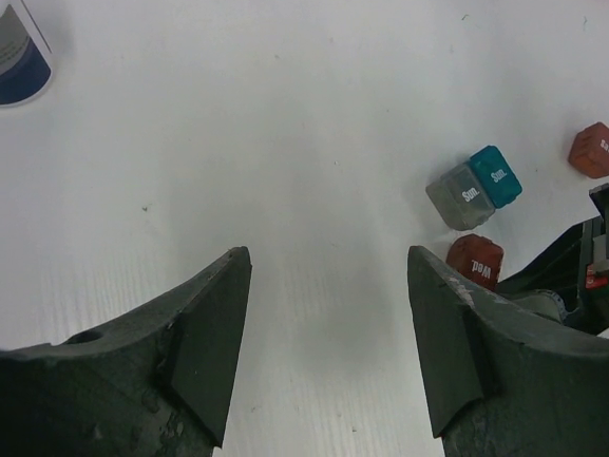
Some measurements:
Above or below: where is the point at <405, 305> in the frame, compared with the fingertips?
below
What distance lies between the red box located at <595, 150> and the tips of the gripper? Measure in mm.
about 267 millimeters
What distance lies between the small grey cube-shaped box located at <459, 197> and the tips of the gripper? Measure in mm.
about 143 millimeters
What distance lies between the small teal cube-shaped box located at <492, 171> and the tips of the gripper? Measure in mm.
about 172 millimeters
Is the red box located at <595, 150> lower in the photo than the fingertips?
no
